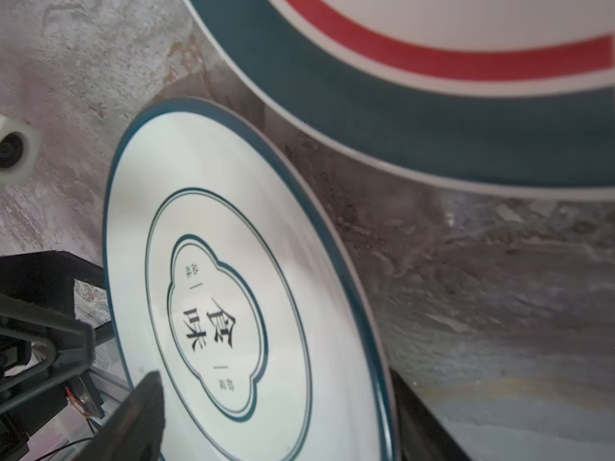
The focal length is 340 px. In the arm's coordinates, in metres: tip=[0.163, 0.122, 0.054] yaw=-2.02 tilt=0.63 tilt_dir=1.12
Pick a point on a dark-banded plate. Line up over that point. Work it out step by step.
Dark-banded plate: at (435, 9)
Spot straight below the gripper: (303, 337)
Gap right in the picture ≈ 0.018 m
Gap up in the picture ≈ 0.089 m
Picture right, in the arm's axes = (cos(yaw), sin(yaw)) = (cos(-2.02), sin(-2.02)) = (-0.434, -0.901)
Picture up, in the arm's axes = (-sin(yaw), cos(yaw)) = (0.901, -0.434)
Move = gap right × picture right + gap up × picture up = 0.018 × (-0.434, -0.901) + 0.089 × (0.901, -0.434) = (0.072, -0.055) m
Target = tip + move = (0.163, 0.122) + (0.072, -0.055) = (0.235, 0.067) m
Distance to move = √(0.072² + (-0.055)²) = 0.091 m
Lined up before the move (within 0.02 m)? 0.091 ≥ 0.02, so no
